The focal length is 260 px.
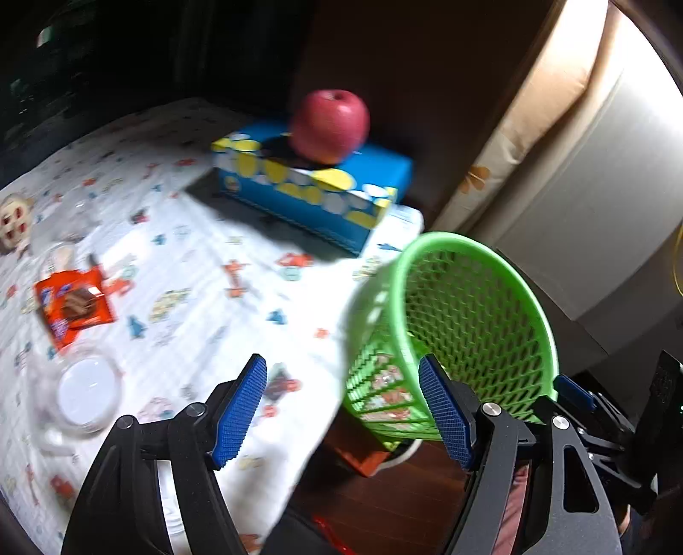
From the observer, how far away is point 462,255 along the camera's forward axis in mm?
323

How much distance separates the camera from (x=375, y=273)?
300 millimetres

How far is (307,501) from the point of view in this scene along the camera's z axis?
0.57 m

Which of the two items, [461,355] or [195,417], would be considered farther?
[461,355]

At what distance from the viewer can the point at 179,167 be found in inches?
13.31

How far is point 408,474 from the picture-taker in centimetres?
68.5

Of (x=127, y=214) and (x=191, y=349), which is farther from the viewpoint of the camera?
(x=127, y=214)

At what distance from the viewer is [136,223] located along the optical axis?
0.854 ft

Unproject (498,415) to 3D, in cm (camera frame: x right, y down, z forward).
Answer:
(5.1, 4.0, 6.7)

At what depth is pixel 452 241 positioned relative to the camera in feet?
0.99

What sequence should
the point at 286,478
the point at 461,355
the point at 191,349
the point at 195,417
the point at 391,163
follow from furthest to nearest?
the point at 461,355 > the point at 391,163 > the point at 191,349 > the point at 286,478 > the point at 195,417

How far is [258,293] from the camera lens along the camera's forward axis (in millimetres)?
254

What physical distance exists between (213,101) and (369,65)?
1.659ft

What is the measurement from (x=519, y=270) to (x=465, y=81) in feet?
1.71

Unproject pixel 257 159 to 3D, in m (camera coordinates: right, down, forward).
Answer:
(-0.091, -0.143, 0.253)

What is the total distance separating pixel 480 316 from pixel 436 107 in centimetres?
31.9

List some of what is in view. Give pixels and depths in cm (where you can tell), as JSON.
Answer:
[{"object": "orange snack wrapper", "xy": [73, 305]}, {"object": "clear round lid", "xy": [88, 391]}, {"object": "red apple", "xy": [331, 126], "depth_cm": 21.7}, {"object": "desk", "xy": [205, 265], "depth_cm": 25.8}, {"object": "green basket", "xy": [483, 273], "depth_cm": 33.9}, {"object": "blue tissue box", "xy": [316, 192], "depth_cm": 25.7}]

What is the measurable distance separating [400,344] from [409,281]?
6.18 inches
